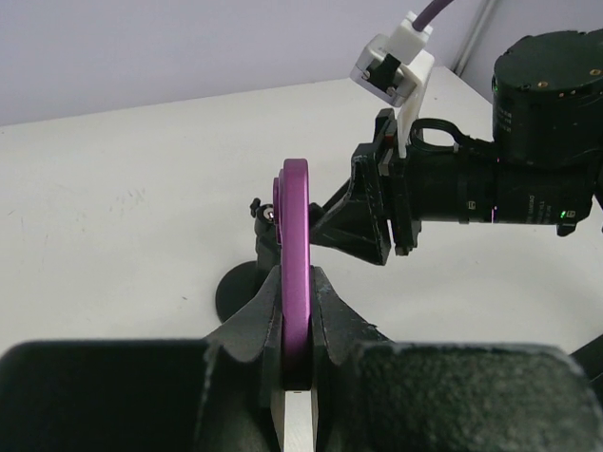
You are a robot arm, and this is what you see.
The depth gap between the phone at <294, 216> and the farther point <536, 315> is 0.420 m.
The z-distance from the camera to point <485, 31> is 0.914 m.
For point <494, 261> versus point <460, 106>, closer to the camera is point <494, 261>.
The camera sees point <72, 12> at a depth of 0.571 m.
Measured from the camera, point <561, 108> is 0.195 m away.
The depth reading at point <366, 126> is 0.760 m.
